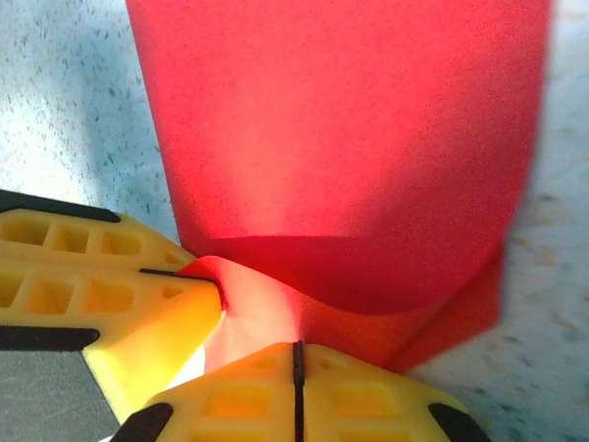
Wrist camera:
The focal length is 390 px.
Looking at this photo, what's the depth of pixel [308, 78]?
[a] 0.7 inches
[b] 1.4 inches
[c] 2.9 inches
[d] 5.9 inches
-> [c]
How long would a straight line from pixel [165, 406] to pixel [212, 173] be?
[a] 2.3 inches
[b] 1.1 inches
[c] 0.5 inches
[d] 4.8 inches
-> [a]
Which has the lower depth value, pixel [152, 65] or pixel [337, 91]?
[a] pixel [152, 65]
[b] pixel [337, 91]
-> [b]
Judging from the image, how far is pixel [29, 412] from pixel [337, 91]?
[a] 1.0 inches
[b] 1.9 inches
[c] 0.5 inches
[d] 3.6 inches
-> [d]
For this image, determine the depth of pixel [29, 412].
[a] 1.5 inches
[b] 3.2 inches
-> [b]
Can you tell if pixel [212, 173] is more than 7.6 inches away from the camera?
[a] No
[b] Yes
-> [a]
the depth at pixel [165, 406]?
[a] 2.4 inches
[b] 0.6 inches
[c] 1.5 inches
[d] 0.9 inches
-> [a]
What's the camera depth reading for pixel [90, 294]?
[a] 3.5 inches
[b] 5.0 inches
-> [a]
